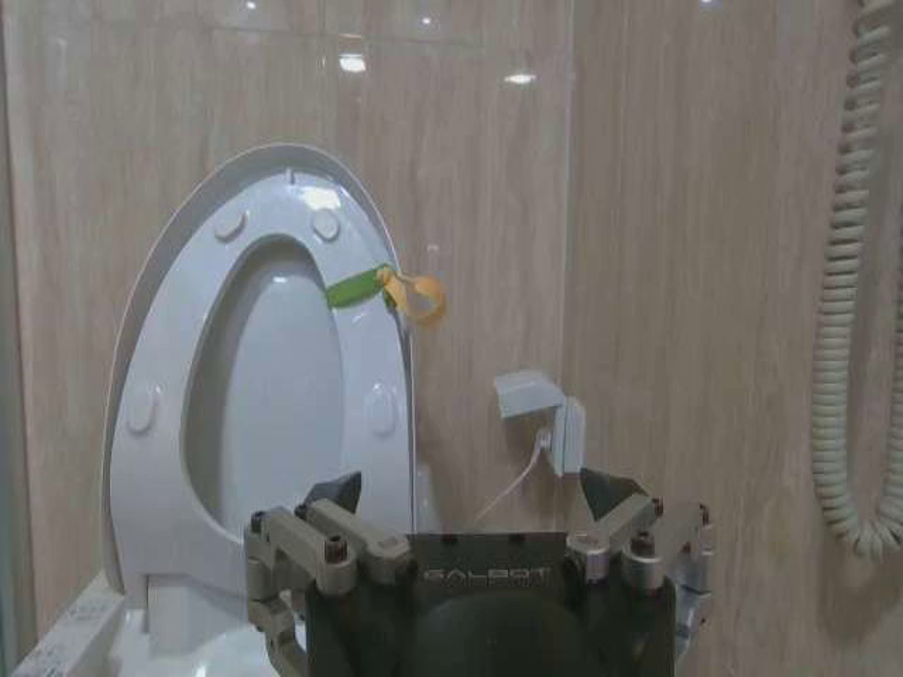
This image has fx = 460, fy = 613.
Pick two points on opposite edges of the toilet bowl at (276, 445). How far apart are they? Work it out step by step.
Actual size: about 39.3 cm
Opposite edges: (109, 394), (413, 487)
Size in the image = sqrt((413 - 109)^2 + (487 - 394)^2) = 318 px
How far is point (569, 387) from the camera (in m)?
0.95
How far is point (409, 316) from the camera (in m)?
0.59
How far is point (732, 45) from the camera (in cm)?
45.5
